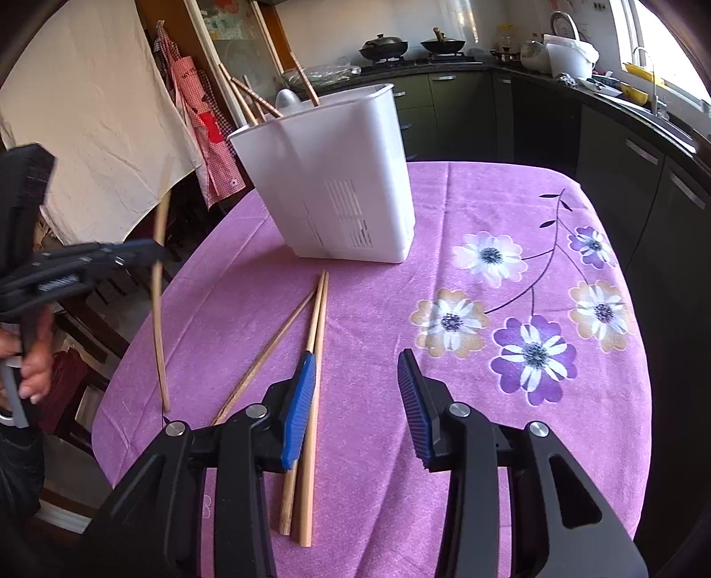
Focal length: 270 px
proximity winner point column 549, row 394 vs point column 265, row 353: Point column 549, row 394
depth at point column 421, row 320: 21 cm
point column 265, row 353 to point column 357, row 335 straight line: 8 cm
